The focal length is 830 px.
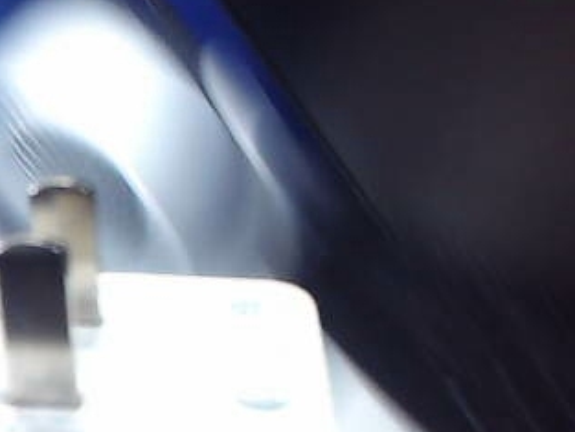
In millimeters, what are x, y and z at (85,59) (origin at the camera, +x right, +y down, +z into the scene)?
(-131, -101, 528)

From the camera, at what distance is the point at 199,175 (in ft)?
1.85

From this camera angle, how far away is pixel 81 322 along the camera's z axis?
0.275ft

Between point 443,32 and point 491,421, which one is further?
point 491,421

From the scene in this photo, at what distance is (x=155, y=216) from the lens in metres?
0.54

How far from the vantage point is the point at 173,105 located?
544 mm

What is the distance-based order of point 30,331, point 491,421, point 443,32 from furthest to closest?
point 491,421 → point 443,32 → point 30,331

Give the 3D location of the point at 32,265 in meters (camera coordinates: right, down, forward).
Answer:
(-0.022, 0.004, 0.070)

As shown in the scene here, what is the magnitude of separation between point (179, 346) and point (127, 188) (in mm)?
455

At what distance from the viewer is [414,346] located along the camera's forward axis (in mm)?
567

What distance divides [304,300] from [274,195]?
54.6 cm

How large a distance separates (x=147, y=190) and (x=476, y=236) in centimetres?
20.5

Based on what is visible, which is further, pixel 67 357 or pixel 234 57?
pixel 234 57

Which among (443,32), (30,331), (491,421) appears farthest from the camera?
(491,421)

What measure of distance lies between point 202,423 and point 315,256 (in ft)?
1.94

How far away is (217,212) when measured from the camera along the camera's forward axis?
587 mm

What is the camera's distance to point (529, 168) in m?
0.34

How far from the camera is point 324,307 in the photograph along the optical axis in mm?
626

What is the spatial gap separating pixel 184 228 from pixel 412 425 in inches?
7.53

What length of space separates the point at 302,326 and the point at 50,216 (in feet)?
0.09

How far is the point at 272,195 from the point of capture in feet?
2.09

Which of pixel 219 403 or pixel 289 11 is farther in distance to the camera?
pixel 289 11

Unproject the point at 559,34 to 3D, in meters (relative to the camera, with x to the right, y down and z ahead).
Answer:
(0.079, -0.054, 0.254)
